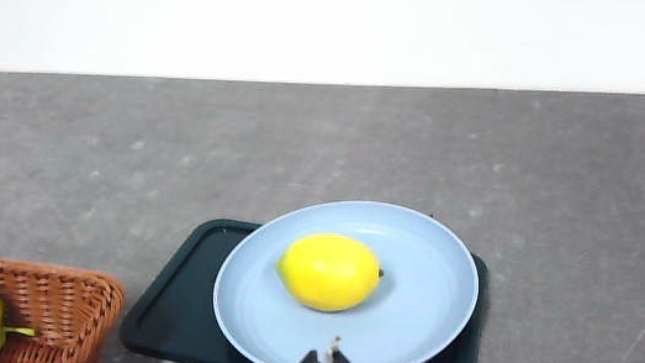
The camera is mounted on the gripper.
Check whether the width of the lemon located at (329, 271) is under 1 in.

no

